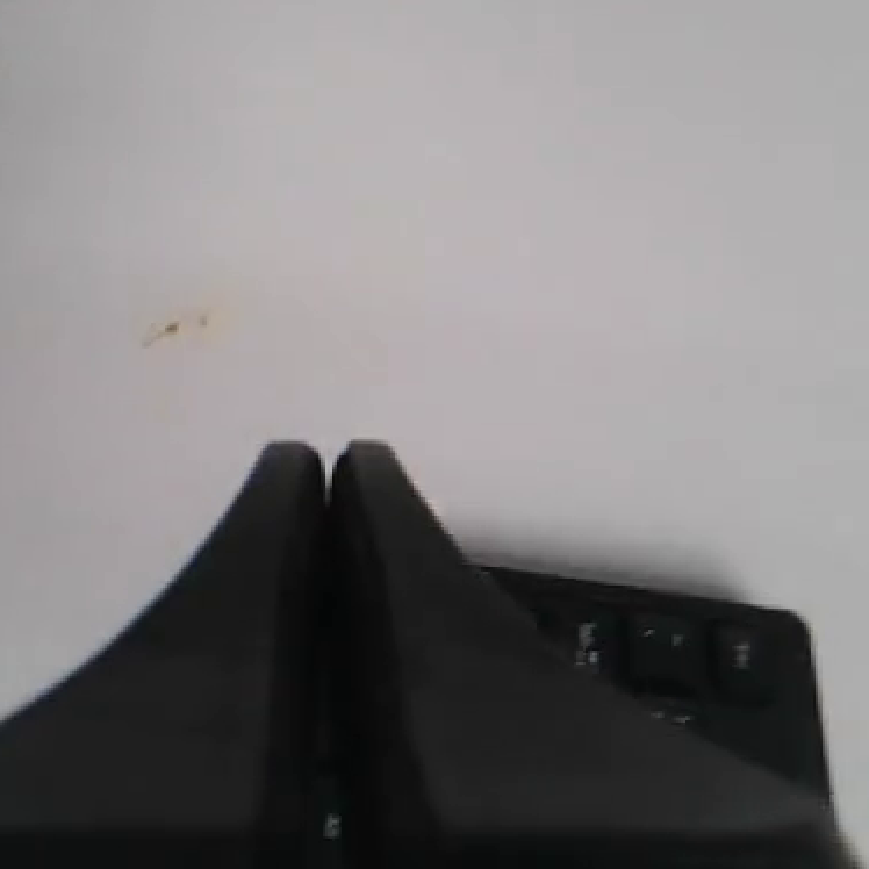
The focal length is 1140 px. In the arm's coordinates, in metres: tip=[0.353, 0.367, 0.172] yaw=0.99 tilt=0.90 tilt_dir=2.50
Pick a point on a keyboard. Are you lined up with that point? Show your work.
Keyboard: at (723, 670)
Where the gripper would land if it went straight down: (239, 794)
Gap right in the image ≈ 0.114 m
Gap up in the image ≈ 0.028 m
Image right, in the arm's axes = (cos(yaw), sin(yaw)) = (cos(0.99), sin(0.99)) = (0.549, 0.836)
Image up, in the arm's axes = (-sin(yaw), cos(yaw)) = (-0.836, 0.549)
Move = gap right × image right + gap up × image up = 0.114 × (0.549, 0.836) + 0.028 × (-0.836, 0.549) = (0.039, 0.111) m
Goal = tip + move = (0.353, 0.367) + (0.039, 0.111) = (0.392, 0.478) m
Distance to move = √(0.039² + 0.111²) = 0.118 m
Lined up (within 0.02 m)? 0.118 ≥ 0.02, so no
